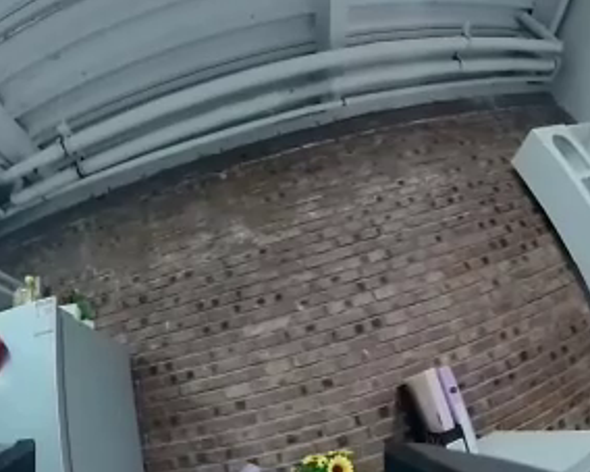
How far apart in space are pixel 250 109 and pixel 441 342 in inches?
61.86

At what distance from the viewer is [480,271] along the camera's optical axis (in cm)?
161.8

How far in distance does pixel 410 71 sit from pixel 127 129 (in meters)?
1.803

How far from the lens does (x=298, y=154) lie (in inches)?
80.27

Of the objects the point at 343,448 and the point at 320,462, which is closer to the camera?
the point at 320,462

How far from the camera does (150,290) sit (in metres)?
1.494

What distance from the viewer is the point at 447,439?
929mm

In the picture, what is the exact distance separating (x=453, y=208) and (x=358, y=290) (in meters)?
0.784

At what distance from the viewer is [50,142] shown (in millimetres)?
1819

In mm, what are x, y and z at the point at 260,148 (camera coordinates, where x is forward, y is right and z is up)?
(2071, -206, 569)

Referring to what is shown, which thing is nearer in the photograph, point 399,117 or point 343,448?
point 343,448

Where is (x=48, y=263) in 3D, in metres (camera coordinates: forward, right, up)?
(1.583, -1.534, -0.117)

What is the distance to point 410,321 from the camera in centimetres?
145.5

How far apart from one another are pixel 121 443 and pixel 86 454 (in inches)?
10.54

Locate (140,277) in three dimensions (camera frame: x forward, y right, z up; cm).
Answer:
(153.1, -81.9, -20.7)

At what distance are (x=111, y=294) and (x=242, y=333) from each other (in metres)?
0.770

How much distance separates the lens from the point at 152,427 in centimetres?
111.0

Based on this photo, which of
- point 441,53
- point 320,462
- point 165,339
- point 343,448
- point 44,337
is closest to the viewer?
point 44,337

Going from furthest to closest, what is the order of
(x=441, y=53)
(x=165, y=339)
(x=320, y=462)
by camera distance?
(x=441, y=53) → (x=165, y=339) → (x=320, y=462)

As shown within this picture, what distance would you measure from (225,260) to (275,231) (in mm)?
309

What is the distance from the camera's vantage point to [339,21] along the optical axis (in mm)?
1862

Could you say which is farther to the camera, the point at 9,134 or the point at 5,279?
the point at 9,134

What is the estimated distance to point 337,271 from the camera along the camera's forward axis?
5.191 ft
